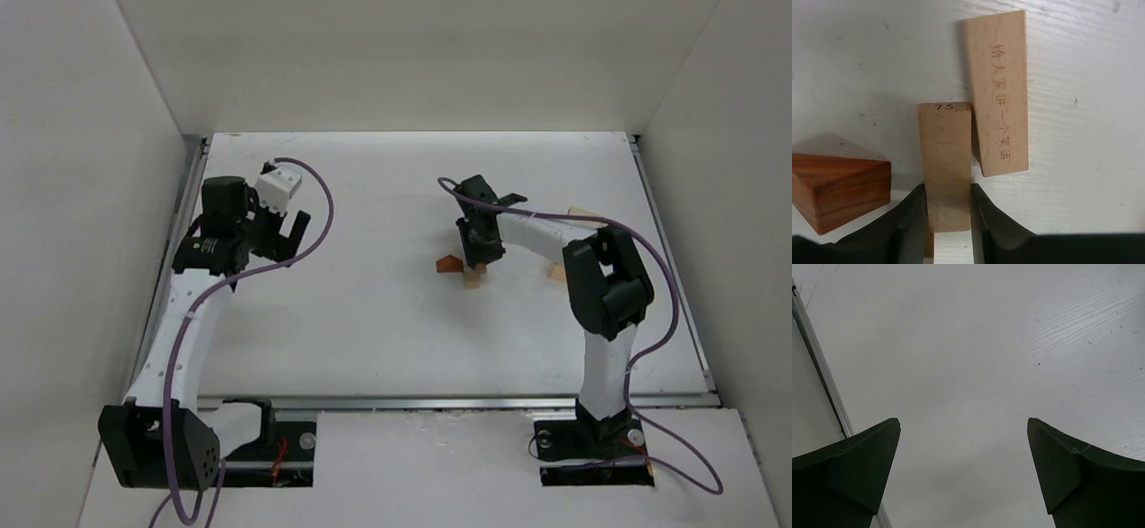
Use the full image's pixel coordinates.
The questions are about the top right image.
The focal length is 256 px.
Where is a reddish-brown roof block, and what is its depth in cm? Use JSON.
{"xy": [834, 180], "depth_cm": 12.0}
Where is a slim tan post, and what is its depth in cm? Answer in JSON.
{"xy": [944, 147], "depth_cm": 12.2}
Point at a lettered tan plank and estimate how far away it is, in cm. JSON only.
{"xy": [998, 90], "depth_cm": 11.3}
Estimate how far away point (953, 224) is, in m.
0.145
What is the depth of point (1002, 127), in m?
0.121
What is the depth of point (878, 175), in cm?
13.8
